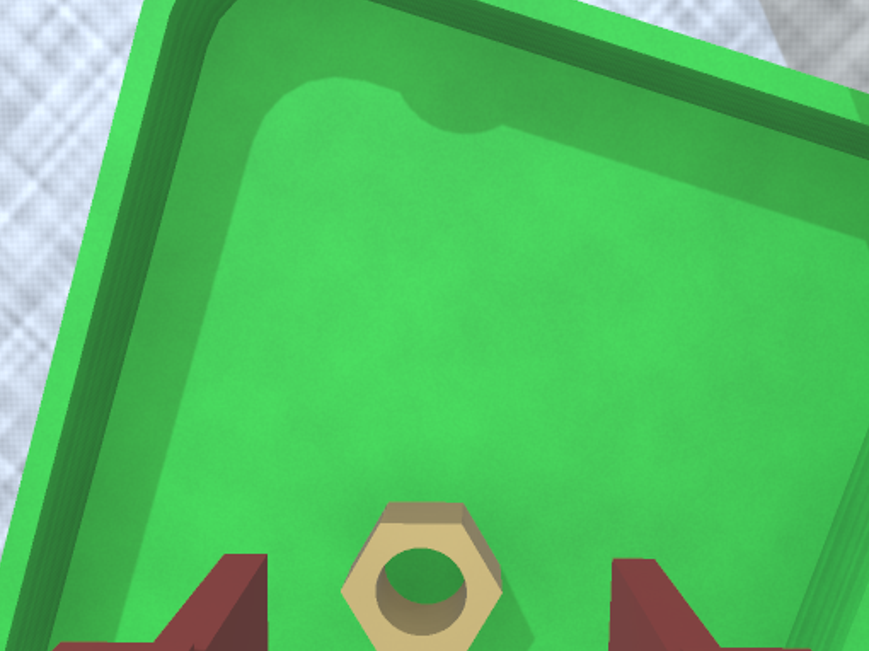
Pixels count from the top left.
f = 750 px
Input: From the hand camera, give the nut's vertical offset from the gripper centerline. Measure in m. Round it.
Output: Down by 0.02 m.
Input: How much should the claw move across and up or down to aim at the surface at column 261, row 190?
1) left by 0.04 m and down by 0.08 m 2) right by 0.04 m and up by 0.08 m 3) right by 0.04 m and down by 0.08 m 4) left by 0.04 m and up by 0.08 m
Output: 4
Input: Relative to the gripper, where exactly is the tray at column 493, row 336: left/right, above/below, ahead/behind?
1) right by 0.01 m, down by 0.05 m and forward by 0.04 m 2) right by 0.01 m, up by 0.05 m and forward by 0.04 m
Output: 2
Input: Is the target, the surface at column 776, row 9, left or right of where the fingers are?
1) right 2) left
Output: 1
